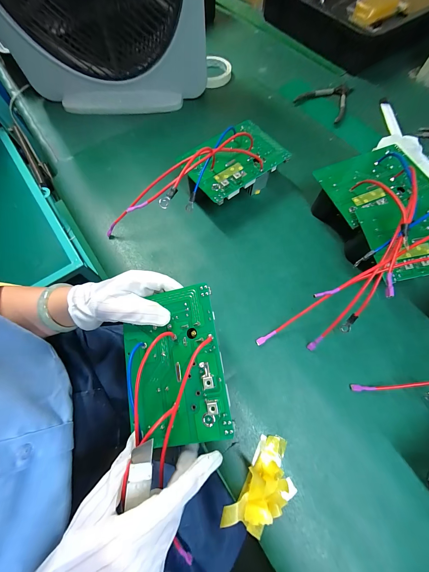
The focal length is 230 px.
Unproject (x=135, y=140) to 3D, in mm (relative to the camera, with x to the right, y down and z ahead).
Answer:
(-160, -293, 471)

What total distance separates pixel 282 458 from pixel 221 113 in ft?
2.141

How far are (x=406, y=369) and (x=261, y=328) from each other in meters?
0.191

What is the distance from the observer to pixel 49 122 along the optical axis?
0.499 m

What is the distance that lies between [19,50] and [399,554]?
35.80 inches

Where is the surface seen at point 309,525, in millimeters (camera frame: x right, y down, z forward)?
(101, 256, 249)

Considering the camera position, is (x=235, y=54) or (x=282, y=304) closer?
(x=282, y=304)

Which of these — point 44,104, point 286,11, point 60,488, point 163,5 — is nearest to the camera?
point 60,488

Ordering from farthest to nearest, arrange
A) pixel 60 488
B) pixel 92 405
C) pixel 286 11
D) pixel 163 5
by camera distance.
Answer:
1. pixel 286 11
2. pixel 163 5
3. pixel 92 405
4. pixel 60 488

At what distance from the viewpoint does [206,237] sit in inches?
15.26

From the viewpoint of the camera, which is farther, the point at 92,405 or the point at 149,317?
the point at 92,405

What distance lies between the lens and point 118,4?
368 millimetres

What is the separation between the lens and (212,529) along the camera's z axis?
0.982 ft

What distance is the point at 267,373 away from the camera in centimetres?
30.8

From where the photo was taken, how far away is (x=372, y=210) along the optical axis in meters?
0.328

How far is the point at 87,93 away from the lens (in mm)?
480

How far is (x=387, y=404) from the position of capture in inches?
11.44

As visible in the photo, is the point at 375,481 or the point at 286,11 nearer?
the point at 375,481

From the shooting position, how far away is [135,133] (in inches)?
18.85

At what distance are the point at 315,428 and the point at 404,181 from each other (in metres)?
0.379

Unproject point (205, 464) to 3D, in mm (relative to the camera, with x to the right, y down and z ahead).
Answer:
(-8, 157, 205)

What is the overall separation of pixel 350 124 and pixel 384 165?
18.7 centimetres

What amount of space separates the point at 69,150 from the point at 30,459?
20.06 inches
